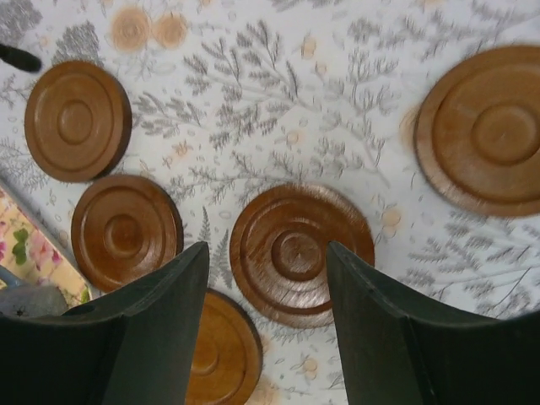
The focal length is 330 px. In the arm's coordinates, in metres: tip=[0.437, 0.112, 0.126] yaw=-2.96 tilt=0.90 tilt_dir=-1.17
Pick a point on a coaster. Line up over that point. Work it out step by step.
Coaster: pixel (283, 229)
Where the gripper would land: (305, 231)
Offset right in the image ≈ -0.016 m
Offset up in the image ≈ 0.001 m
Image right, in the arm's axes = (cos(yaw), sin(yaw)) = (cos(-2.96), sin(-2.96)) = (-0.984, -0.181)
Image up, in the arm's axes = (-sin(yaw), cos(yaw)) = (0.181, -0.984)
Move = offset right × image right + offset up × image up = -0.016 × (-0.984, -0.181) + 0.001 × (0.181, -0.984) = (0.016, 0.002) m
New position = tip + move = (0.437, 0.112) + (0.016, 0.002) = (0.453, 0.114) m
Length of the move = √(0.016² + 0.002²) = 0.016 m
Lined up before moving (within 0.02 m)? 0.016 < 0.02, so yes
